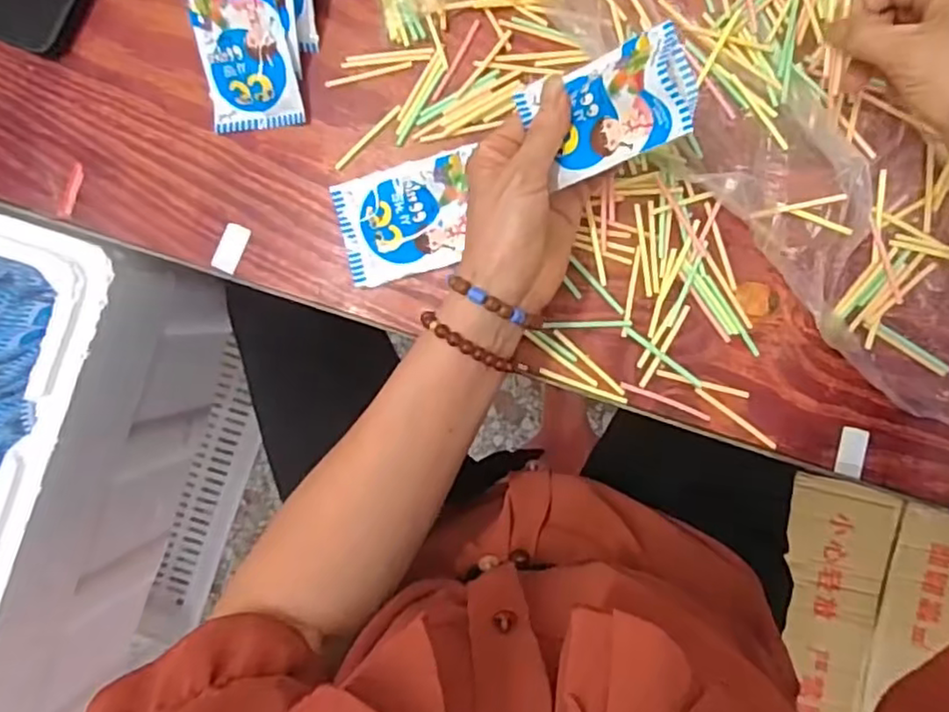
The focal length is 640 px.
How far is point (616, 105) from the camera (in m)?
0.34
